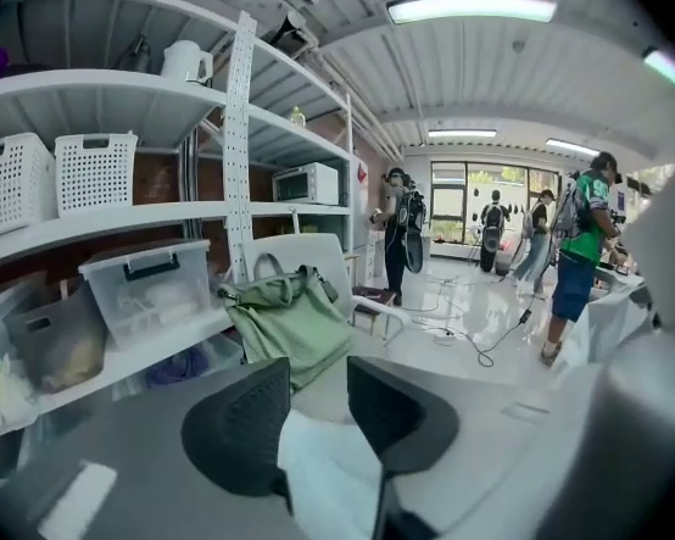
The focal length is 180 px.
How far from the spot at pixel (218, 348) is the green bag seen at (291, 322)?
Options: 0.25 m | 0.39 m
0.39 m
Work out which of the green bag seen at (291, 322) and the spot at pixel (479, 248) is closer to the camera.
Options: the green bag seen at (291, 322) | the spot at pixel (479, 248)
the green bag seen at (291, 322)
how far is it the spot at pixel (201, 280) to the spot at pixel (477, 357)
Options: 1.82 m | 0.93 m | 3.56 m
1.82 m
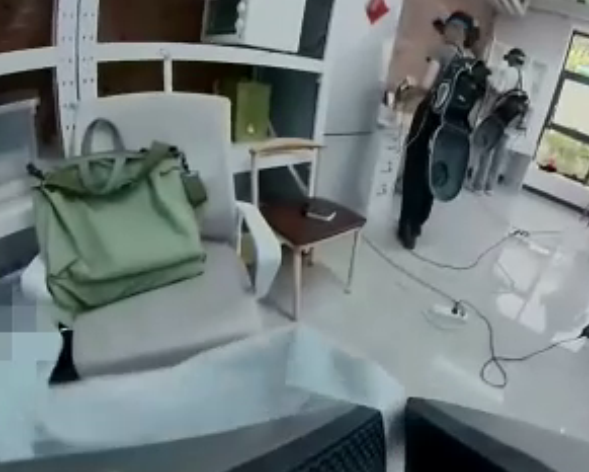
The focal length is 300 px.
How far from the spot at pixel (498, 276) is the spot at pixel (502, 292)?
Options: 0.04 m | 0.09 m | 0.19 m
0.19 m
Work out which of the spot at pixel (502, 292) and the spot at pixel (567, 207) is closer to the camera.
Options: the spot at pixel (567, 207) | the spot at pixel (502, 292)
the spot at pixel (502, 292)
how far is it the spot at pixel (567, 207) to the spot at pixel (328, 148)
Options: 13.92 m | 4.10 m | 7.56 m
4.10 m
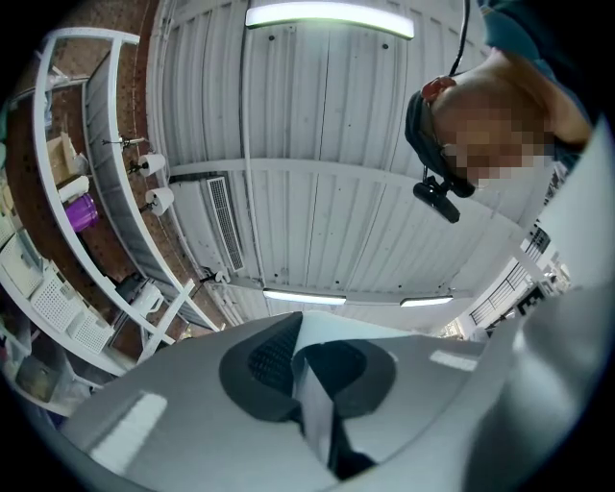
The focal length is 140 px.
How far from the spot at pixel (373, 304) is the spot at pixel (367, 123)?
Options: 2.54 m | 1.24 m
2.54 m
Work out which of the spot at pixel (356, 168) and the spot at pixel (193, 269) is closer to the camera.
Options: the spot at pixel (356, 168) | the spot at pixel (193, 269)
the spot at pixel (356, 168)
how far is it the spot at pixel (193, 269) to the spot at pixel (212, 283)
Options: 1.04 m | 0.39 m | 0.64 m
0.39 m
